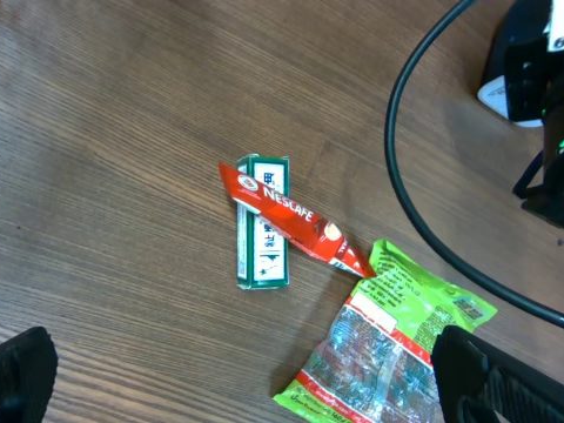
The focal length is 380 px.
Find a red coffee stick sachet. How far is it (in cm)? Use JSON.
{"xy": [307, 229], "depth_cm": 28.3}
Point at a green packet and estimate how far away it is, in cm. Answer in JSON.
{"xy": [364, 381], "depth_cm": 30.7}
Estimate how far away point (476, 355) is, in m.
0.078
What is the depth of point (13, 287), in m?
0.246
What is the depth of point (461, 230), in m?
0.373
